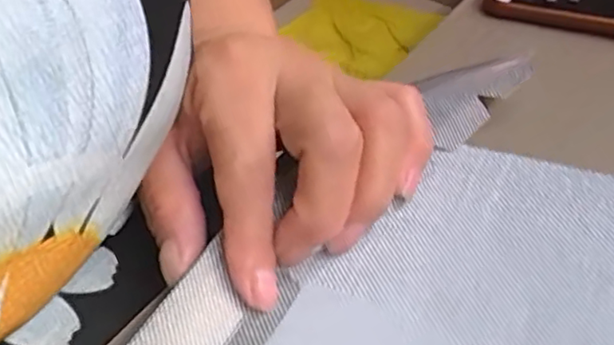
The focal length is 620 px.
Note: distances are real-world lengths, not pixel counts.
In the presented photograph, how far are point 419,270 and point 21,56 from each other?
0.436 ft

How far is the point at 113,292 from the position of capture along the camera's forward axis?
0.713ft

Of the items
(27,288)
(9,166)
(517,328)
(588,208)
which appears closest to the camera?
(9,166)

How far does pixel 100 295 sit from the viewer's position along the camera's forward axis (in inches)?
8.45

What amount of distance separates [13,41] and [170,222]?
3.14 inches

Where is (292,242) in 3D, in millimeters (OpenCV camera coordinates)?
(-5, 23, 196)

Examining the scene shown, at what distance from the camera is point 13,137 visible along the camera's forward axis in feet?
0.458

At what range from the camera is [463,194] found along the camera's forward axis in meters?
0.220

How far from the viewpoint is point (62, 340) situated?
0.663 ft

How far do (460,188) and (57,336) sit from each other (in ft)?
0.482

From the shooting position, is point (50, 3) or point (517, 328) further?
point (517, 328)

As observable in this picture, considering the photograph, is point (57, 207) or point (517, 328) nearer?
point (57, 207)

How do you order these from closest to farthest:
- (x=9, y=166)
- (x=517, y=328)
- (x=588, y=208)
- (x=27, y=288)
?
(x=9, y=166) → (x=27, y=288) → (x=517, y=328) → (x=588, y=208)

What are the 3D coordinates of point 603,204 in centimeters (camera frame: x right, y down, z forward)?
(10.1, 1.1, 20.6)

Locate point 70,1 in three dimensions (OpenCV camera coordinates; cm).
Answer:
(-5.5, -4.0, 14.9)

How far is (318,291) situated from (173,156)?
2.73 inches

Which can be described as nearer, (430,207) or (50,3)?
(50,3)

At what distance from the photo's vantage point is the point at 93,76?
0.503 feet

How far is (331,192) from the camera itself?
0.620ft

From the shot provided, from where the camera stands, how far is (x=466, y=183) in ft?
0.731

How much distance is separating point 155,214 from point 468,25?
23.3 cm

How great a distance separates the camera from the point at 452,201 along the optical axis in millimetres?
220
